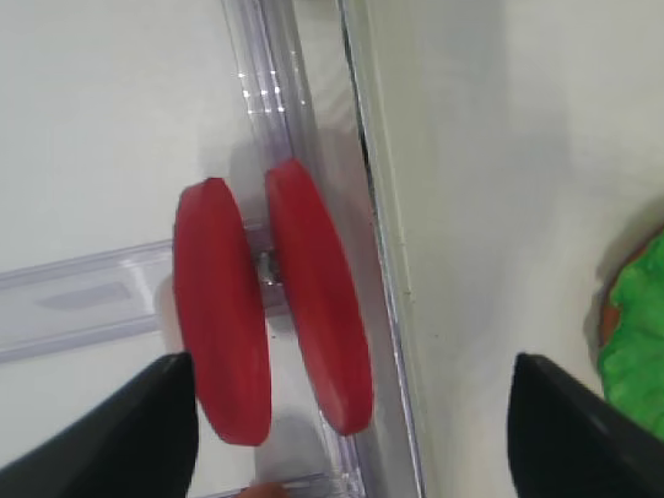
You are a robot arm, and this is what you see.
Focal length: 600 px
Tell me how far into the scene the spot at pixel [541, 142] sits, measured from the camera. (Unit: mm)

217 mm

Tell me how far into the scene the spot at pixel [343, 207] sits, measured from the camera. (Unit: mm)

222 mm

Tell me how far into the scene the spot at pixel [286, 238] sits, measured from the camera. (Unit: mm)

160 mm

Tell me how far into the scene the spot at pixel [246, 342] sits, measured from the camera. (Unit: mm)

163 mm

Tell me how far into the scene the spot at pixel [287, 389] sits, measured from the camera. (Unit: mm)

248 mm

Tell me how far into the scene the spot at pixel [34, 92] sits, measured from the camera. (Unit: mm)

206 mm

